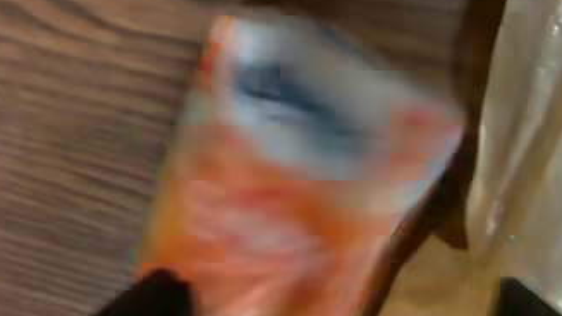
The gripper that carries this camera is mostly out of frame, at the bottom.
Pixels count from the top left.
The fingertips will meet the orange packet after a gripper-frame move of 0 in to the left, 1 in up and 1 in forward.
